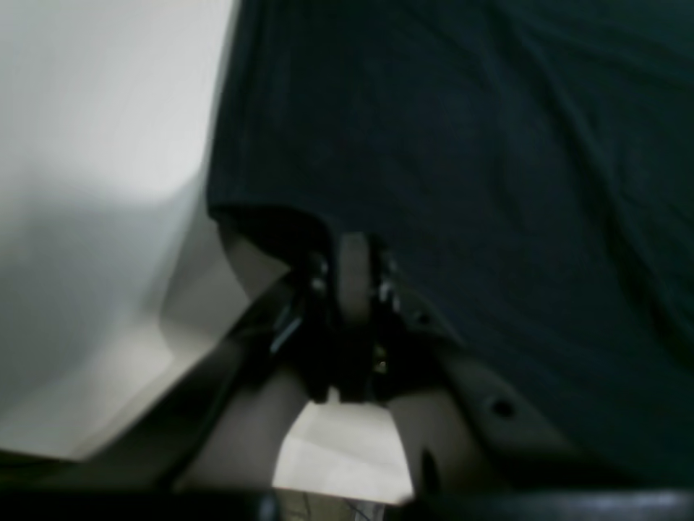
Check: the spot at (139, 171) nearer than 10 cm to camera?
nope
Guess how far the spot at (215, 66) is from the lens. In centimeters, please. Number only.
20.8
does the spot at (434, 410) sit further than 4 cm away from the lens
yep
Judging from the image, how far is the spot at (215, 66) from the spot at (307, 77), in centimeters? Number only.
4.9
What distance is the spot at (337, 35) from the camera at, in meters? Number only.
0.229
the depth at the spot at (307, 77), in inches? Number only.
8.5
